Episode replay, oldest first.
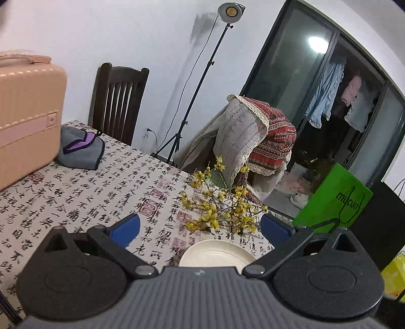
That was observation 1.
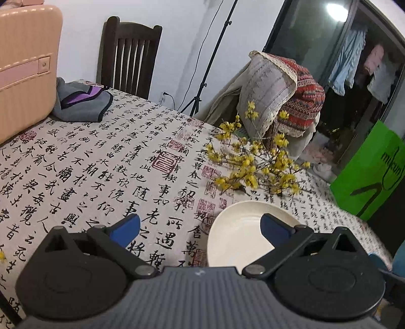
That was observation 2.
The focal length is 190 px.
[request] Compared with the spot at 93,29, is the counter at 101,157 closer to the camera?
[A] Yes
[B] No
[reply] A
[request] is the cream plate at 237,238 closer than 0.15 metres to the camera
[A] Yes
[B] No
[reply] B
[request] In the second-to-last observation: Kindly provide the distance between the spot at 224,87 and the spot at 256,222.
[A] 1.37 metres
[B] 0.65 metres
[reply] A
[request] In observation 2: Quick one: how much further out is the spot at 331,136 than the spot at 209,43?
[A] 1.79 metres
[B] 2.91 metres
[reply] A
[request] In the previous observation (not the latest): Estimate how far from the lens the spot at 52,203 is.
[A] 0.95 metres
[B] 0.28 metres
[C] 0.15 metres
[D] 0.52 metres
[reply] B
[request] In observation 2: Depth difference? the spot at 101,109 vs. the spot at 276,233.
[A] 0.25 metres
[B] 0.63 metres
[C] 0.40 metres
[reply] A
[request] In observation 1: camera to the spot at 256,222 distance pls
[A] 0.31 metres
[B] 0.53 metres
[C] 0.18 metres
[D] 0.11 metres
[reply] B
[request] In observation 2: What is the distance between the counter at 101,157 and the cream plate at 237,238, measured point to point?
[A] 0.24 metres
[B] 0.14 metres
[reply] A
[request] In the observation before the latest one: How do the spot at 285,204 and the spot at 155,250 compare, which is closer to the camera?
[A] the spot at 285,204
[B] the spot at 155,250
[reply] B
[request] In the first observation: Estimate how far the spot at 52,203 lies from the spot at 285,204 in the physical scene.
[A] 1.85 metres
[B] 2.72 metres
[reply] B
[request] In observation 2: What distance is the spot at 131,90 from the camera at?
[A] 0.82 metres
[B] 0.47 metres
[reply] A
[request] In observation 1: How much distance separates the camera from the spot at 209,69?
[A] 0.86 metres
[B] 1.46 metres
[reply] B
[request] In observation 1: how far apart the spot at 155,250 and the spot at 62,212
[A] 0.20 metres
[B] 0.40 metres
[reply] A
